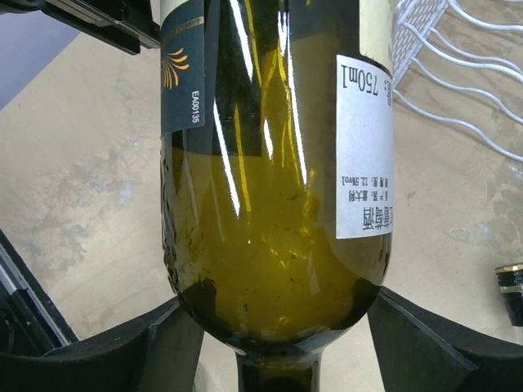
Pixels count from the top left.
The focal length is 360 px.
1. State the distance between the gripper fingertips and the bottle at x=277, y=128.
8.0 centimetres
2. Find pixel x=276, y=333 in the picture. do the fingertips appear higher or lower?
higher
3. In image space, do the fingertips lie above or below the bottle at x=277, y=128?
below
